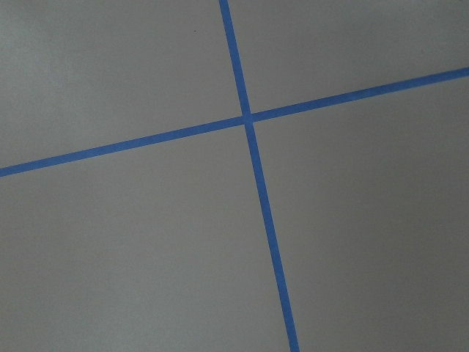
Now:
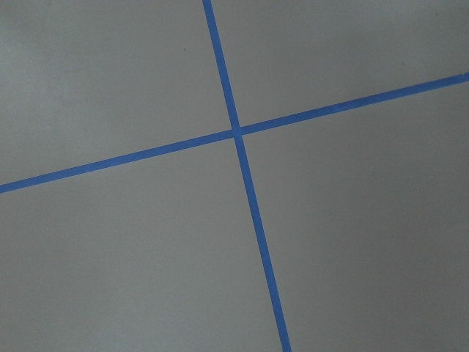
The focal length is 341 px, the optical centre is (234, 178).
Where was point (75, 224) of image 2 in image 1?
[77, 211]
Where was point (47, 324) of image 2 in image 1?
[46, 313]
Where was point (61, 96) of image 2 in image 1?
[64, 77]
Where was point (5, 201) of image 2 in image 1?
[5, 185]
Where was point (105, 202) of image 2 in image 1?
[108, 188]
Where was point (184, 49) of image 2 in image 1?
[194, 31]
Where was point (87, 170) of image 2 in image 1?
[91, 155]
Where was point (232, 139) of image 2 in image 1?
[243, 126]
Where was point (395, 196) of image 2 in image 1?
[410, 190]
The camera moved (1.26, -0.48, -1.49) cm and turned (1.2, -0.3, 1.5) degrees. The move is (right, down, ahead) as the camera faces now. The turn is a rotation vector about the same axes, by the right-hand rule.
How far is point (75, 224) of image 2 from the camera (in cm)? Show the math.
In image 1: (77, 211)
Lens distortion: small
Corrected for the turn = (77, 211) rotated by (-1.2, 0.3, -1.5) degrees = (80, 222)
Parallax in x = 80 - 75 = 5 px, too small to triangulate
Estimated depth ≈ 41.7 cm
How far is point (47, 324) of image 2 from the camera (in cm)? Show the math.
In image 1: (46, 313)
Lens distortion: small
Corrected for the turn = (46, 313) rotated by (-1.2, 0.3, -1.5) degrees = (50, 326)
Parallax in x = 50 - 47 = 3 px, too small to triangulate
Estimated depth ≈ 41.5 cm
